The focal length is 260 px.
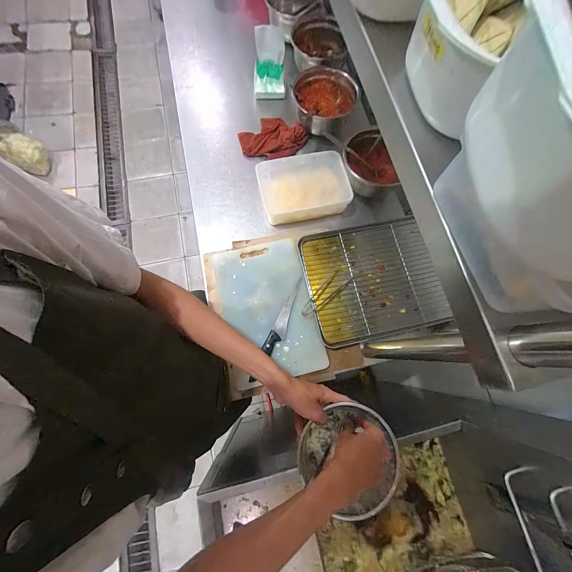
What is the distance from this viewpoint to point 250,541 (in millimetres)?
332

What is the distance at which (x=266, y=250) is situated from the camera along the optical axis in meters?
0.706

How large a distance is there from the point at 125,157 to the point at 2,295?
2.138m

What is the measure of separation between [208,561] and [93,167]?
229.1 cm

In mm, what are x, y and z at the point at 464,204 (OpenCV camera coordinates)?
(174, -79, 255)

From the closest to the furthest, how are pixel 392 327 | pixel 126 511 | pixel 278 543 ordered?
pixel 126 511
pixel 278 543
pixel 392 327

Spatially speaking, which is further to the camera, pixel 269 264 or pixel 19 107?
pixel 19 107

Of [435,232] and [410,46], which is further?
[435,232]

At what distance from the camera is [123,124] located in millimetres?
1994

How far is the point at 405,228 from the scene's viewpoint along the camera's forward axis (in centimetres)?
73.3

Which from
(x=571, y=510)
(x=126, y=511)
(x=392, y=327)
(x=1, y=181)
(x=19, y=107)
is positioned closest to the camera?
(x=1, y=181)

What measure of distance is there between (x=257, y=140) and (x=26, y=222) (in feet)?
2.371

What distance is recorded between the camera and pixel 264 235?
72.4cm

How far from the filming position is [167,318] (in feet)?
1.279

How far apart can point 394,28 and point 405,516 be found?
983mm

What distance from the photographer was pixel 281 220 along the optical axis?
0.726 meters

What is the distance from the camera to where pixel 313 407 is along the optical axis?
1.409 ft

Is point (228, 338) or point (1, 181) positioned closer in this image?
point (1, 181)

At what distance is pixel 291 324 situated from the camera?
657mm

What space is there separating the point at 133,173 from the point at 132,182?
78mm

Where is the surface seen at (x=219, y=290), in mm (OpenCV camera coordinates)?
(-171, 11, 674)

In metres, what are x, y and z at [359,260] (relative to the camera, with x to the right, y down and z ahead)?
(0.201, -0.071, 0.713)

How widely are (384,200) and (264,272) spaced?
400 mm
